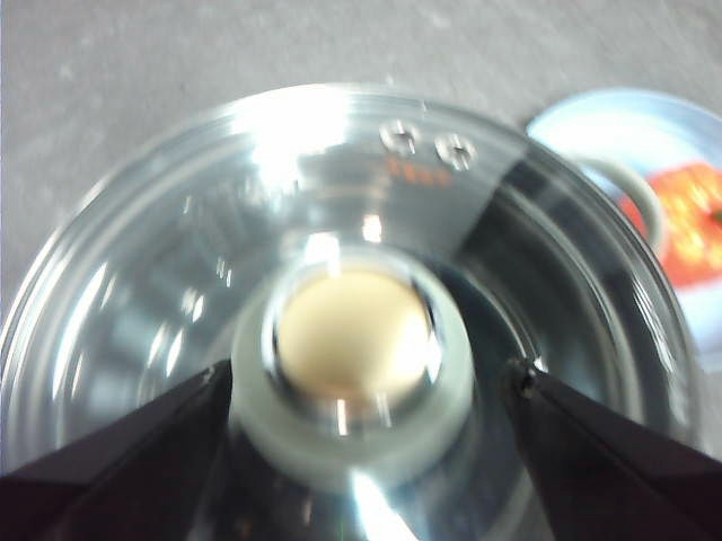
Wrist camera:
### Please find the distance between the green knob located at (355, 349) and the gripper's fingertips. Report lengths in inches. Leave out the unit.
0.4

